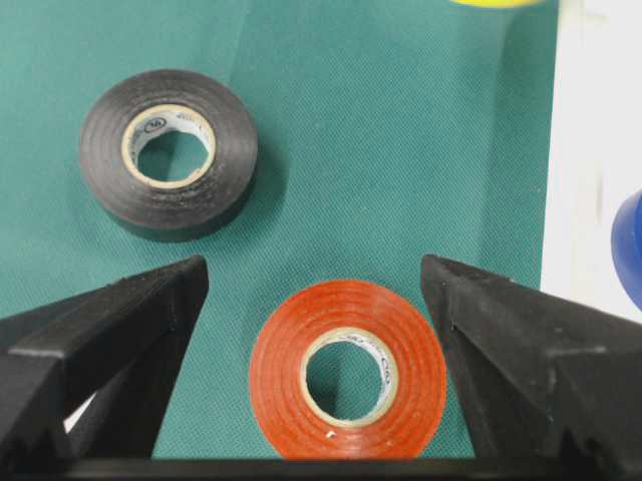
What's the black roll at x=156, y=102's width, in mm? 68 mm, roughly.
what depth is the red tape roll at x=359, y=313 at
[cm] 24.4 cm.
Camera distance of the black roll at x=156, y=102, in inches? Roughly 10.3 in from the viewpoint.
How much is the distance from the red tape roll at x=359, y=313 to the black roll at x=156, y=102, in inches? 4.6 in or so.
